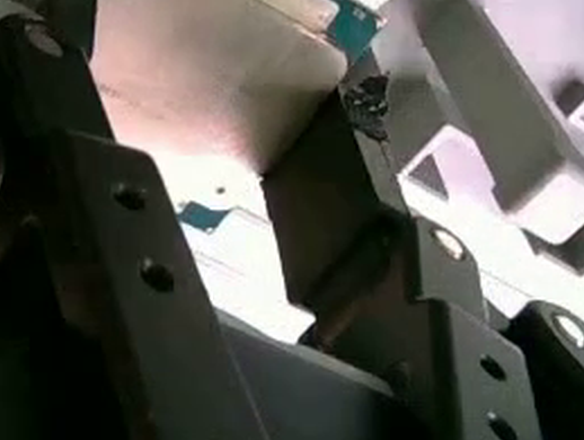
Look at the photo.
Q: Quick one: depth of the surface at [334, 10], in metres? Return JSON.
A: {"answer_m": 0.140}
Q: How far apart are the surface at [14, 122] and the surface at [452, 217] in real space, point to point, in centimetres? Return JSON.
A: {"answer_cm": 44.8}
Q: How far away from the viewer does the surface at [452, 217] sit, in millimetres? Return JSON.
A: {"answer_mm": 524}
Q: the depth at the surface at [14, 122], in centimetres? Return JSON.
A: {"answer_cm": 9.2}
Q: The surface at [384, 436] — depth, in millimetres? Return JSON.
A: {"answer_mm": 89}
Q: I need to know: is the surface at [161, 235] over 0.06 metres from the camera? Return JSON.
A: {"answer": true}
